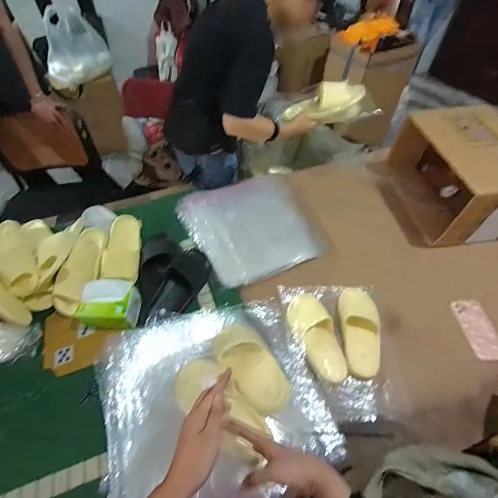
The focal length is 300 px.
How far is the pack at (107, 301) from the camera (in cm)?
80.8
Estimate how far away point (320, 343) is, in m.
0.743
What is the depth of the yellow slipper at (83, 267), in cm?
85.8
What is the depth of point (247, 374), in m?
0.616
